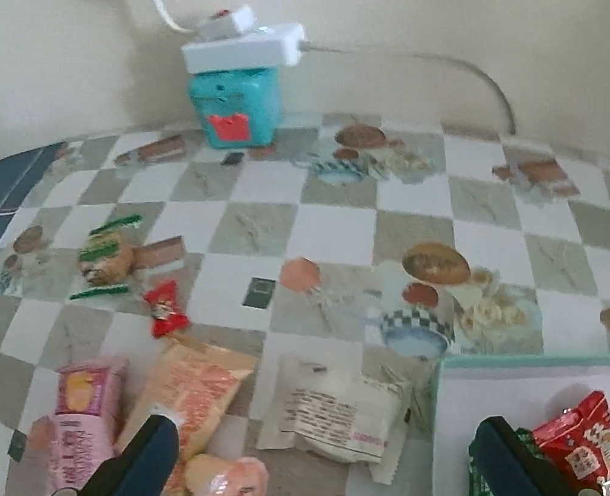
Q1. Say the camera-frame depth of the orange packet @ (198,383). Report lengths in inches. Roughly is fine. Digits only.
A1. 7

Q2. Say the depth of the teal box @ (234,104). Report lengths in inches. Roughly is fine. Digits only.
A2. 13

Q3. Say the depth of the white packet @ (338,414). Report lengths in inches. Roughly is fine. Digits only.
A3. 8

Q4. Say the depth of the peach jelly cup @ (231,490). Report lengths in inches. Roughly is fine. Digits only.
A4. 6

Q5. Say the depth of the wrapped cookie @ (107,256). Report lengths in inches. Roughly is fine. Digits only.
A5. 11

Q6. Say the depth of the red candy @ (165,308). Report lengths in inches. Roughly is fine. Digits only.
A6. 10

